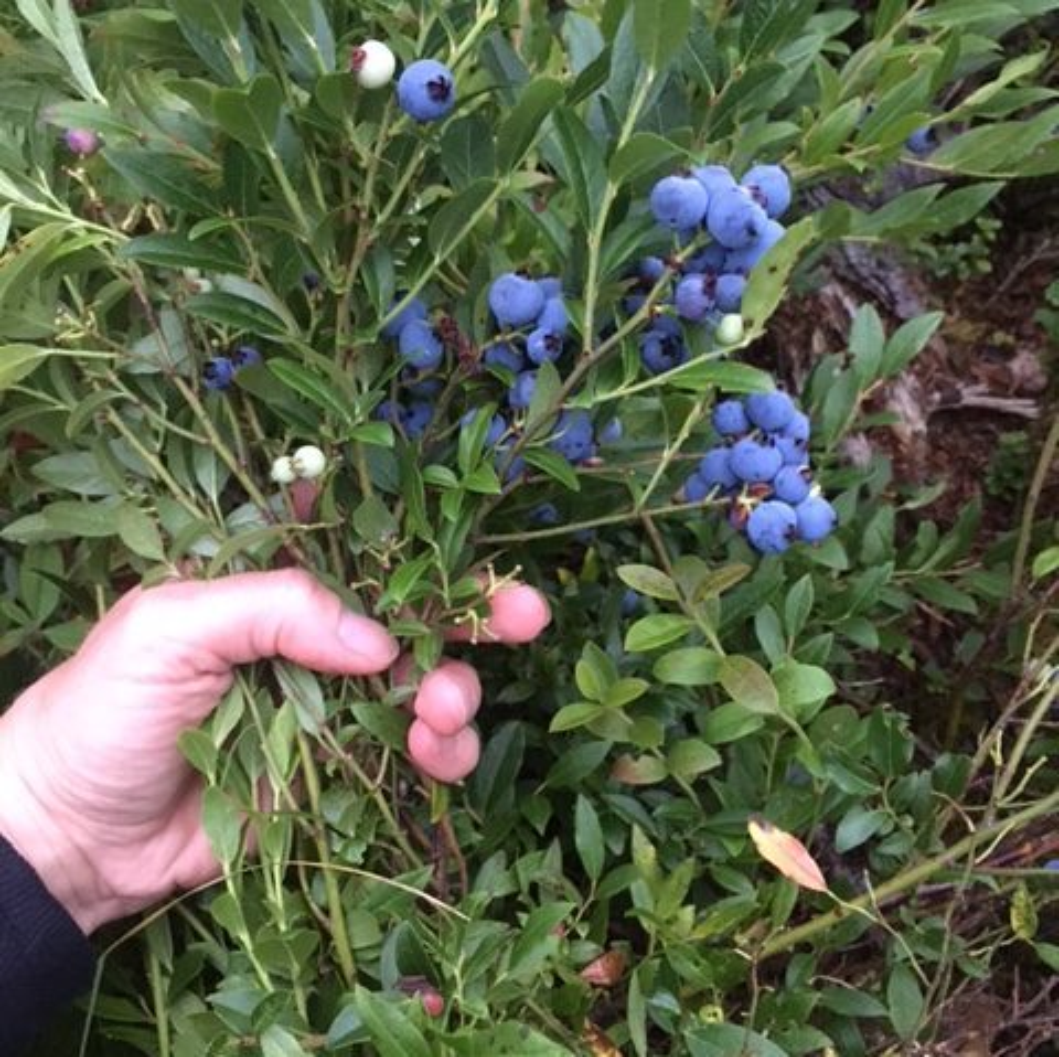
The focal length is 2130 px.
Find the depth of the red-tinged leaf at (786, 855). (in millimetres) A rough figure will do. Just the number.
487
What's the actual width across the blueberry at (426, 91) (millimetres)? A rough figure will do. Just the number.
12
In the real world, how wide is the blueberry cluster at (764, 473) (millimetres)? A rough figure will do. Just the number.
35
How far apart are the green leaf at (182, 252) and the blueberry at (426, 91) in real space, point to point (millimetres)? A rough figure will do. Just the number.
65
